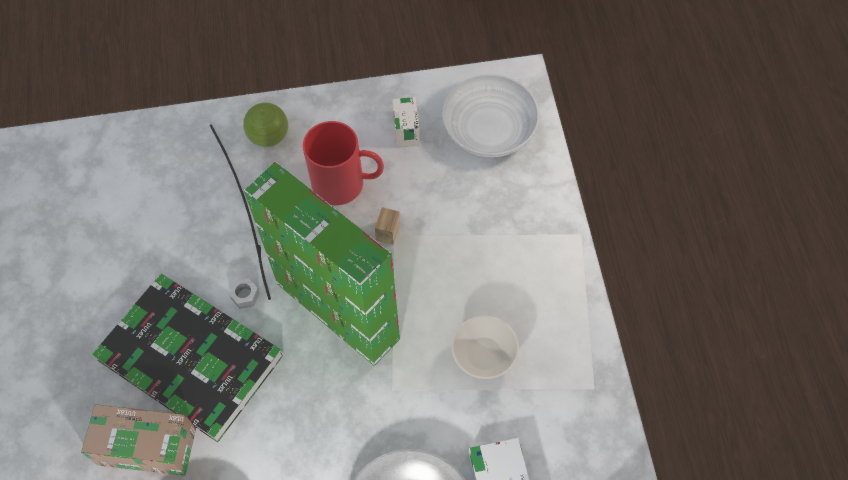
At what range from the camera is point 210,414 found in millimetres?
1368

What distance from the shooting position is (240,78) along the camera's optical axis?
2.50 m

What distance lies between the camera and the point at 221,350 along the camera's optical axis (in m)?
1.41

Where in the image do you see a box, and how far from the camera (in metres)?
[406, 122], 1.558 metres

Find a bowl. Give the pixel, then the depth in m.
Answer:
(490,115), 1.621 m

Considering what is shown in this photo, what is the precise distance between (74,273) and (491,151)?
0.69 meters

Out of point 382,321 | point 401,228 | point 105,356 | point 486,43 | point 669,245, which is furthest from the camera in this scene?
point 486,43

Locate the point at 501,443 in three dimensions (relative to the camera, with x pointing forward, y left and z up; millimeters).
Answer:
(1342, -107, -282)

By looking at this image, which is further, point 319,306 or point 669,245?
point 669,245

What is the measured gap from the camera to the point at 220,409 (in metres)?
1.37

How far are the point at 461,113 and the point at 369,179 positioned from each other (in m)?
0.20

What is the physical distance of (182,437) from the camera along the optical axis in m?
1.32

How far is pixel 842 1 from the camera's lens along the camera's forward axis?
2586 mm

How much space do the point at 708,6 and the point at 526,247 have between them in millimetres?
1384

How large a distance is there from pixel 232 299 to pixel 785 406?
126.0 centimetres

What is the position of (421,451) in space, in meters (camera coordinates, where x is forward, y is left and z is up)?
(1.328, 0.003, -0.290)

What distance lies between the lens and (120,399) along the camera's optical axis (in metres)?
1.41

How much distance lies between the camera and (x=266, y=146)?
5.174ft

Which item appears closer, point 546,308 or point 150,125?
point 546,308
